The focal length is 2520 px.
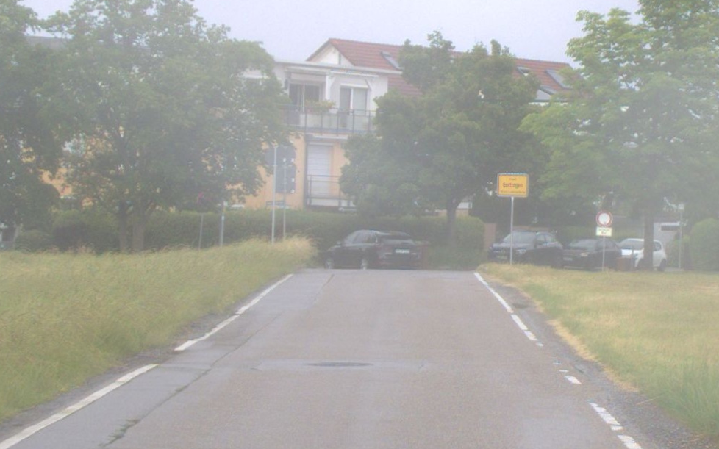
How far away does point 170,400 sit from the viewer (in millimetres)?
21995

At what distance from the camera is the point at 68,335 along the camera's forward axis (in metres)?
24.3

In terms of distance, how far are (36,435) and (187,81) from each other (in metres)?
62.2

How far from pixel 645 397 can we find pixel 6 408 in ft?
19.5

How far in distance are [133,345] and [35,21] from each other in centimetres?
5102

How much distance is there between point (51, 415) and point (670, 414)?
5.13 metres

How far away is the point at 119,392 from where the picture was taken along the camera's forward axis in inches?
902

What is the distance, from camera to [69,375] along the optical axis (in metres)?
24.3

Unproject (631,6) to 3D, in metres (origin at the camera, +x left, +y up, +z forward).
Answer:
(-8.22, 6.55, 75.88)

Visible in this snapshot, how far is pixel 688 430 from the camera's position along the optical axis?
19518 millimetres

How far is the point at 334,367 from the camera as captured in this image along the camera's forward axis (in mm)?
26716

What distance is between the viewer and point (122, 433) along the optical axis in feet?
61.0

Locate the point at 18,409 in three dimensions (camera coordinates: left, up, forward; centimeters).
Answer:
(282, -152, 2093)

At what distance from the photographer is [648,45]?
239 feet

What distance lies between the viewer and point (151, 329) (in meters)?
31.6

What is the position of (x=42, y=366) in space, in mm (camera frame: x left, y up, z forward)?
(2678, -1194, 21361)
